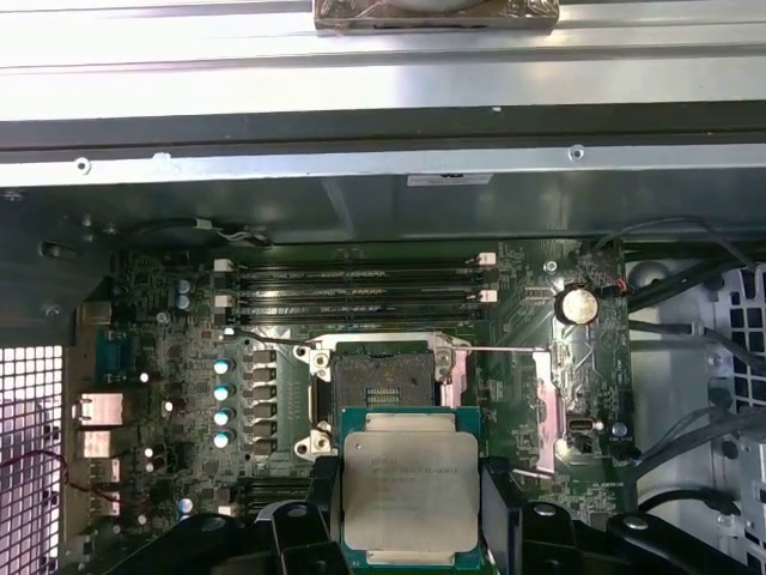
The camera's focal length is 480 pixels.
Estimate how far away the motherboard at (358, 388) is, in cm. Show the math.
Physical span: about 30.5 cm
Opposite edges: (77, 398), (629, 379)
Span in the image = sqrt((629 - 77)^2 + (398 - 379)^2) = 552 px
Depth = focal length * physical span / span in the image = 480 * 30.5 / 552 = 26.5 cm
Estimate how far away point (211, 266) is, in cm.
28.1
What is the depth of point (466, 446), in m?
0.152
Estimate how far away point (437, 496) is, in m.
0.150
